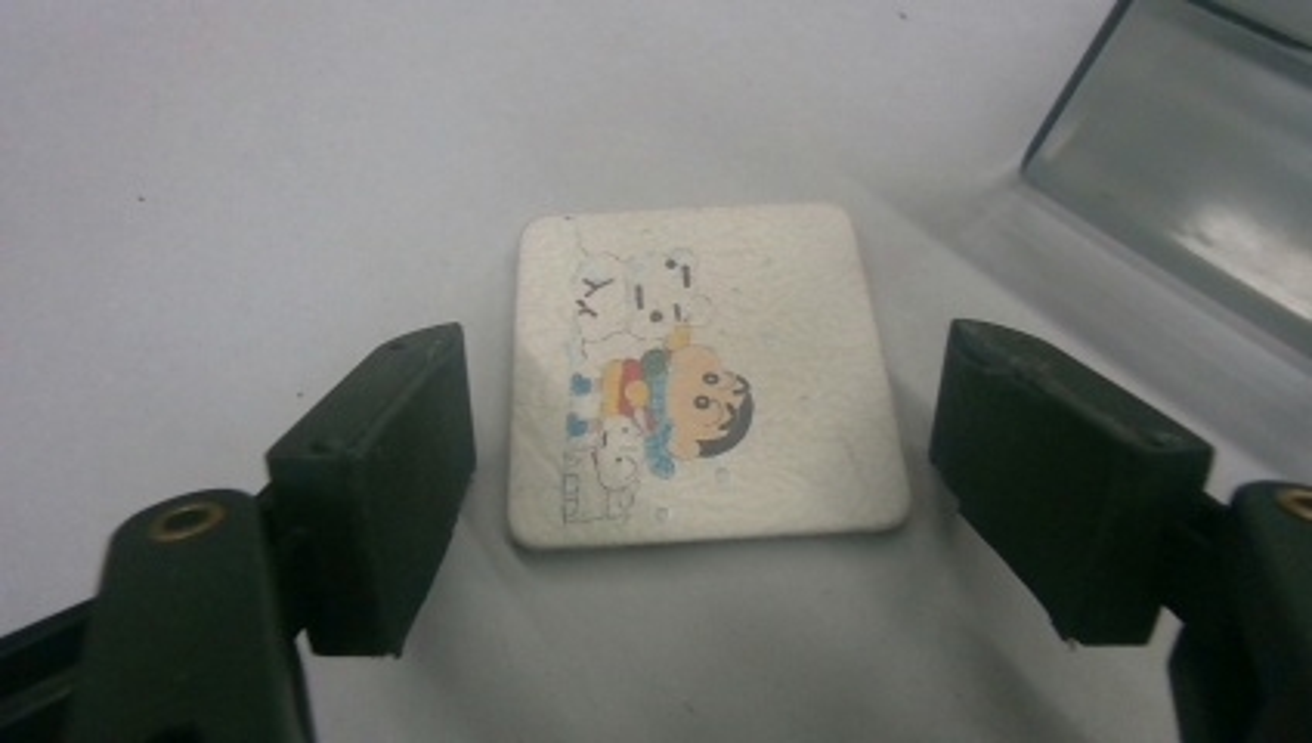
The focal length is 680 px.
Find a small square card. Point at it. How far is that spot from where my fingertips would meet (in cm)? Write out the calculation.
Where the fingertips would meet: pixel (708, 410), depth ≈ 11.2 cm
Small square card: pixel (703, 425), depth ≈ 9.9 cm
Forward = object depth - fingertip depth = 9.9 - 11.2 = -1.3 cm
Right of the fingertips ≈ -0.2 cm
Down from the fingertips ≈ 0.1 cm
Total distance = √(forward² + right² + down²) = √((-1.3)² + (-0.2)² + 0.1²) = 1.3 cm
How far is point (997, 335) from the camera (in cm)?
8.5
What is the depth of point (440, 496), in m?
0.081
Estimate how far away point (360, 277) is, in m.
0.118
